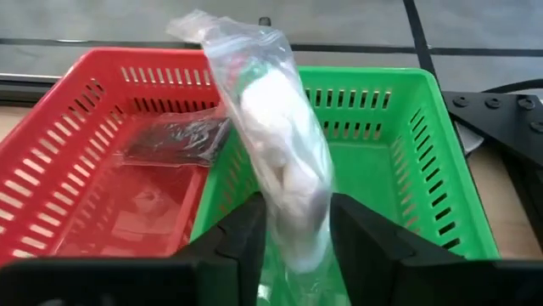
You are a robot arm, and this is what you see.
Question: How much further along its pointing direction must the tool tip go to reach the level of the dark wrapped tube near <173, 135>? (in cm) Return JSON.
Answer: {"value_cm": 4.6}

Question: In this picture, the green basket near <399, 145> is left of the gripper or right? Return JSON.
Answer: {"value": "right"}

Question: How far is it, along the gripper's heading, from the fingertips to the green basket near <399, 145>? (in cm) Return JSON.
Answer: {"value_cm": 7.2}

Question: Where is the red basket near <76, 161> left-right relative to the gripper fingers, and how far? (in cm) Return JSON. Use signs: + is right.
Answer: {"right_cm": -13.9}

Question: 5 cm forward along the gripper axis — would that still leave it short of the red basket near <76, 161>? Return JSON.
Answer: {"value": true}

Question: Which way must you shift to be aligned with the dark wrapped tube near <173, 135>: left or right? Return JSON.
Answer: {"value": "left"}

